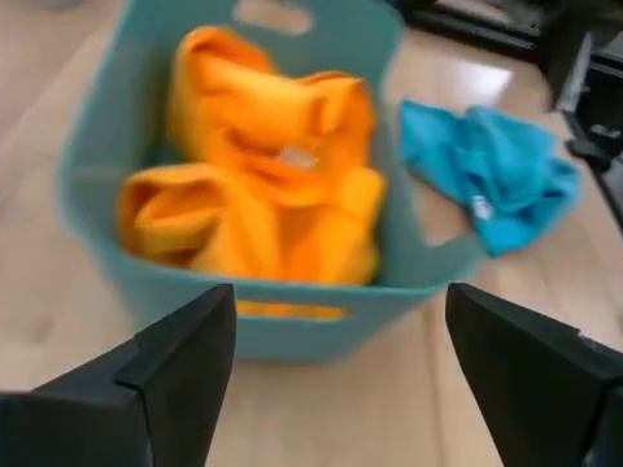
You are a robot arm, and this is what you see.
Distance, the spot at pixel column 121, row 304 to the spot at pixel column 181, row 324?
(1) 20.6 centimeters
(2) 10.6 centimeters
1
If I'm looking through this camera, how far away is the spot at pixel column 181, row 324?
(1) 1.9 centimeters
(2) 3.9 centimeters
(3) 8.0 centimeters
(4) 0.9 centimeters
3
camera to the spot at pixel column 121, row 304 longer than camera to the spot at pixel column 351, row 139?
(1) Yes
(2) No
2
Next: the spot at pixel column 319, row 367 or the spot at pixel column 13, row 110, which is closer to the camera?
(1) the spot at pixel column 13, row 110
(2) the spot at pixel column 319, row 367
2
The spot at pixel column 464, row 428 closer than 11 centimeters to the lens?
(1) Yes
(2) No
2
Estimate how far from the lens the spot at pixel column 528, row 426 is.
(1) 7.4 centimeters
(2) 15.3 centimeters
1
